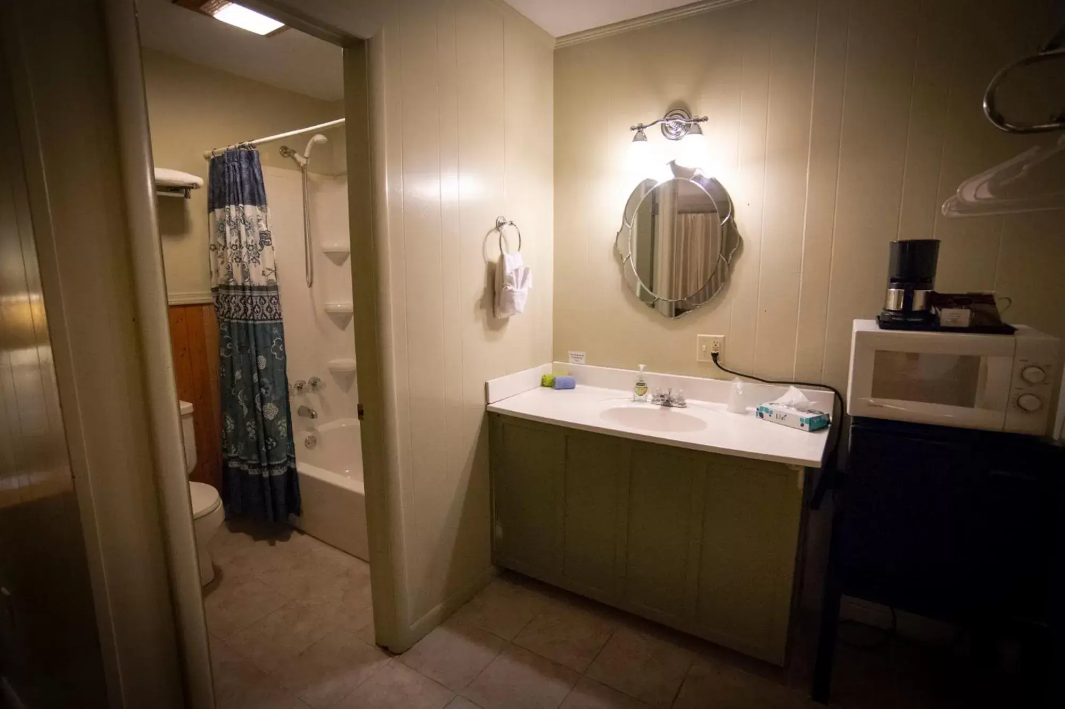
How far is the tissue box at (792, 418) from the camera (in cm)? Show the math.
Endpoints: (755, 411), (829, 423)
Physical span ≈ 26.5 cm
Apparent span = √((829 - 755)² + (423 - 411)²) = 75 px
Focal length ≈ 520 px
Depth = focal length × physical span / apparent span = 520 × 26.5 / 75 = 183.7 cm
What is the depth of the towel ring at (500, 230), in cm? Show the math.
Endpoints: (497, 217), (505, 251)
Physical span ≈ 14.8 cm
Apparent span = √((505 - 497)² + (251 - 217)²) = 35 px
Depth = focal length × physical span / apparent span = 520 × 14.8 / 35 = 219.9 cm
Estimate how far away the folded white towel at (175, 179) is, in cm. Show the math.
Endpoints: (154, 175), (203, 182)
Physical span ≈ 23.1 cm
Apparent span = √((203 - 154)² + (182 - 175)²) = 49 px
Depth = focal length × physical span / apparent span = 520 × 23.1 / 49 = 245.1 cm
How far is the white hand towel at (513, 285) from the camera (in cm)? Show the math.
Endpoints: (511, 252), (510, 317)
Physical span ≈ 26.4 cm
Apparent span = √((511 - 510)² + (317 - 252)²) = 65 px
Depth = focal length × physical span / apparent span = 520 × 26.4 / 65 = 211.2 cm
